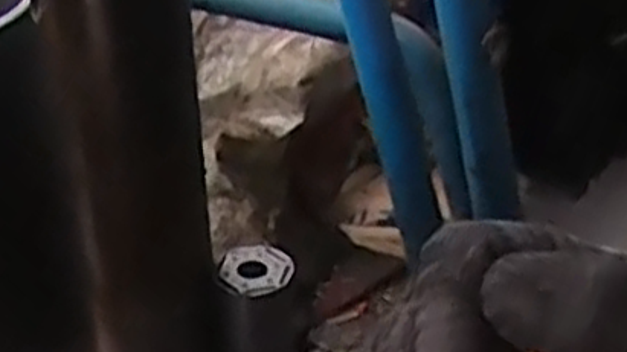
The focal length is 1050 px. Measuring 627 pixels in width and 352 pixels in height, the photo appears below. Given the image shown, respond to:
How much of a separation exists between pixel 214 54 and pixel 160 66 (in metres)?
0.345

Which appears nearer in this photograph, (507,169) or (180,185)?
(180,185)

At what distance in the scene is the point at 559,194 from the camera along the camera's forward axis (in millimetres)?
1551

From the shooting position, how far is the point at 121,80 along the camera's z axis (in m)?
0.424

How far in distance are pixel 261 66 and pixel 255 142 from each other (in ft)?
0.174

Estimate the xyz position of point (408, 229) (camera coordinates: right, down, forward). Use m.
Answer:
(0.055, 0.031, 0.623)

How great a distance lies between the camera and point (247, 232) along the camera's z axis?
706mm

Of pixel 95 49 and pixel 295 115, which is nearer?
pixel 95 49

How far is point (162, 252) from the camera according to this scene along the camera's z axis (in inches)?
18.36

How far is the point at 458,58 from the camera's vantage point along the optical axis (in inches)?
21.02

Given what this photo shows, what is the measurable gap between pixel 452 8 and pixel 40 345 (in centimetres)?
28.0

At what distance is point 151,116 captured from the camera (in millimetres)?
440

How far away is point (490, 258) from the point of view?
26.1 cm

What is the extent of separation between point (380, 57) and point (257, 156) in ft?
0.523

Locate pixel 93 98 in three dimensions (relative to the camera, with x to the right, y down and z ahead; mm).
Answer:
(-90, -32, 426)

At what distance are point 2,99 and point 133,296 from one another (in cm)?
12.1

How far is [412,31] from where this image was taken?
611 millimetres

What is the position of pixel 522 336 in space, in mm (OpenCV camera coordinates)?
(46, 36, 239)

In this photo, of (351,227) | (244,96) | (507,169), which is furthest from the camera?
(351,227)

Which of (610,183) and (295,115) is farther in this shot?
(610,183)

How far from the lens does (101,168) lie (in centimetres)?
44.3

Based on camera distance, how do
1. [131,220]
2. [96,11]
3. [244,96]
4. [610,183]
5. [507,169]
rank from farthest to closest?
[610,183] > [244,96] > [507,169] > [131,220] > [96,11]

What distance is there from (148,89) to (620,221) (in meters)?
1.249
